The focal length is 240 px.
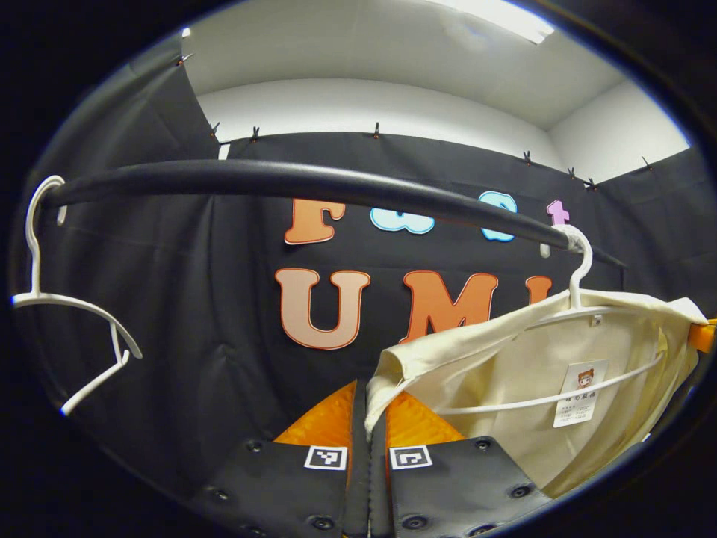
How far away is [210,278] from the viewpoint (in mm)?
786

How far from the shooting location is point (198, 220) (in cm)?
74.4

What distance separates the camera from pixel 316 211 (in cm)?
84.3

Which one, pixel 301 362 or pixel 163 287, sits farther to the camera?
pixel 301 362

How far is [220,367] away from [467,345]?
0.908 meters

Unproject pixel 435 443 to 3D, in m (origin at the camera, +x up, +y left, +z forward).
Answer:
(-0.080, -0.030, 0.068)

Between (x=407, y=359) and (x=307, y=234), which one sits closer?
(x=407, y=359)

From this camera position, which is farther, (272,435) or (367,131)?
(367,131)

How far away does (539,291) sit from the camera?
691mm

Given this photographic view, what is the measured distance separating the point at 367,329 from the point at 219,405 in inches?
26.21

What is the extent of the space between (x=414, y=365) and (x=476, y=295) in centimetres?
73.3

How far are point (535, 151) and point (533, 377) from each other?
1350 millimetres

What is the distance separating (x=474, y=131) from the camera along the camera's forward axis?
0.980m

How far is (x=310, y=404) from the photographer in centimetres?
76.3

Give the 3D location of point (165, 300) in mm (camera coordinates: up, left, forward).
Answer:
(-108, 592, 548)

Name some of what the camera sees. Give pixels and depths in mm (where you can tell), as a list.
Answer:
- cream garment (525,373): 138 mm
- black rail (308,183)
- empty white hanger (66,302)

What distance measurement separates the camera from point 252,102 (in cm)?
99.4

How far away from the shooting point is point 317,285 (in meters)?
0.813
